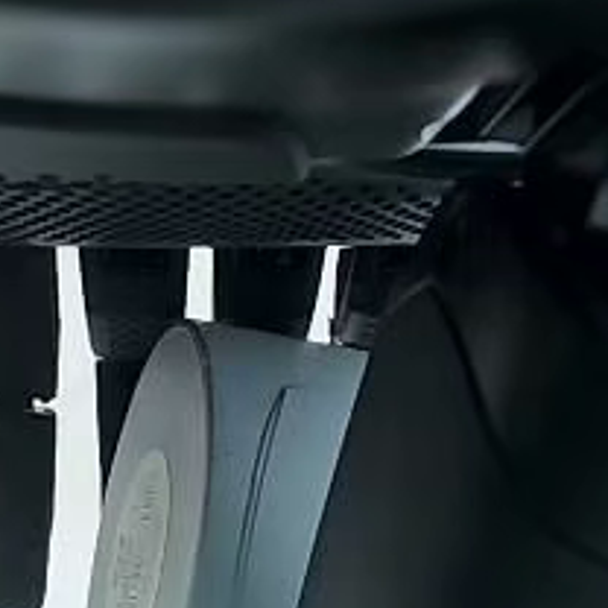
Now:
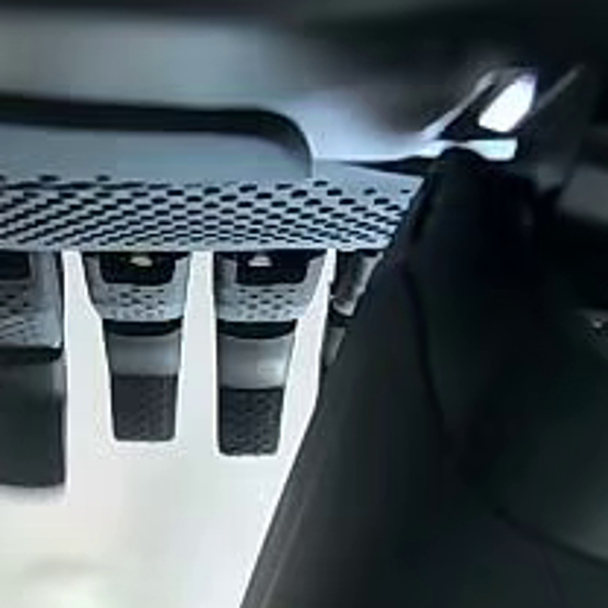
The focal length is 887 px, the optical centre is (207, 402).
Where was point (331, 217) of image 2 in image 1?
on the gripper
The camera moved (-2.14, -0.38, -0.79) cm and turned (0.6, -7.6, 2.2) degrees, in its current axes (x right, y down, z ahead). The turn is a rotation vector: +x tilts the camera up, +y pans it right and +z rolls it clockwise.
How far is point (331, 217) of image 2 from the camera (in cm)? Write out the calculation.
Match in image 1: it moves with the camera, so can't triangulate
Estimated depth ≈ 9.1 cm
